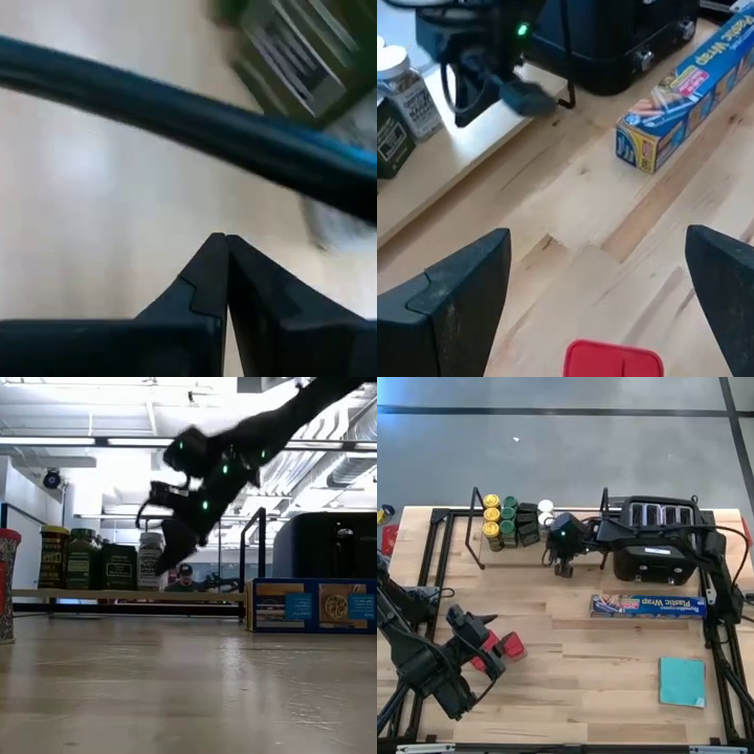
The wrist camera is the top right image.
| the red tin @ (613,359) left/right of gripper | right |
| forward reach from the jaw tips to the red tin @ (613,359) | 0.088 m |
